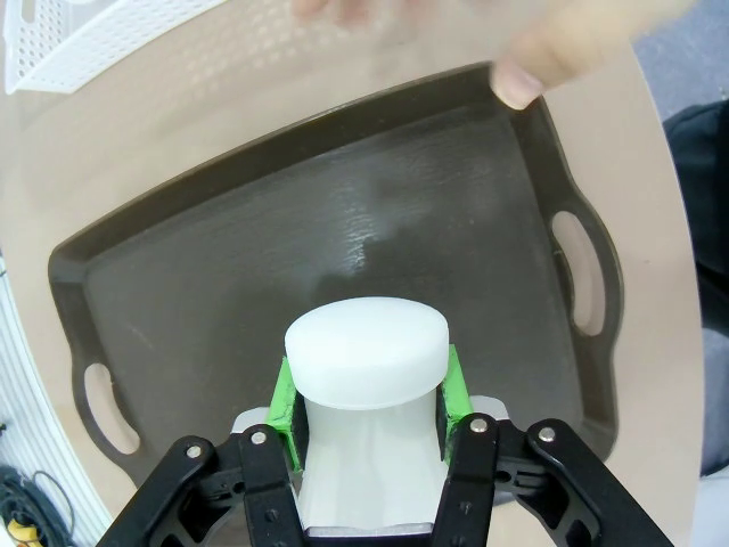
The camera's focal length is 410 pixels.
**Question:** How much distance separates the camera from the surface at 530,230? Answer in centimetres. Roughly is fine. Number only.
**Answer:** 25

**Question:** is the tray seen at 342,246 further away than 50 cm from cam
True or false?
**Answer:** False.

**Question:** Please determine how far apart the surface at 464,76 and the tray seen at 342,246 are. Answer in centimetres. Roughly is fine. Number only.
**Answer:** 13

**Question:** Where along the depth axis is the surface at 191,471, counting from the camera? Answer in centimetres. Roughly is fine. Number only.
**Answer:** 9

